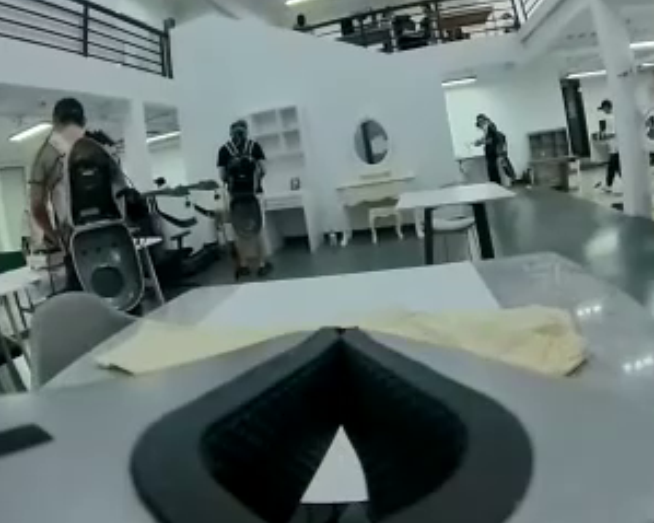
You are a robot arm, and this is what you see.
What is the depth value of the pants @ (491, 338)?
55 cm

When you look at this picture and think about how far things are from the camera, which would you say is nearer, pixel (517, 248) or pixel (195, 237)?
Pixel (517, 248)

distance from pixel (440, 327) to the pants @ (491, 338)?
10 cm

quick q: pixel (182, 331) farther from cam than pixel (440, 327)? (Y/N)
Y

